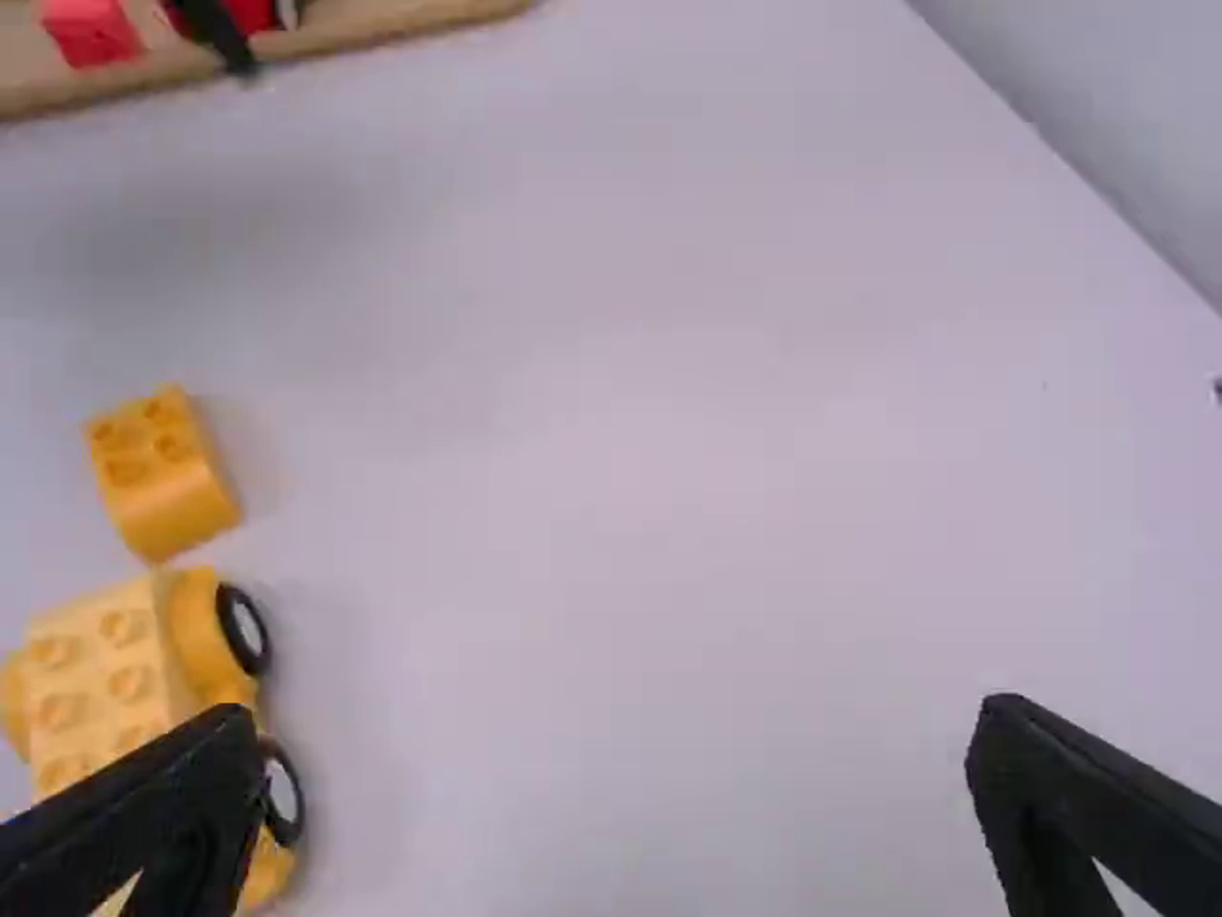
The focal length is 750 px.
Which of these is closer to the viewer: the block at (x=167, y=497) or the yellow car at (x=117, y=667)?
the yellow car
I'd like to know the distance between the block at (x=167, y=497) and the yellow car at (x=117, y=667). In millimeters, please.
approx. 69 mm
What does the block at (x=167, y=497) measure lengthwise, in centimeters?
approx. 5.4 cm
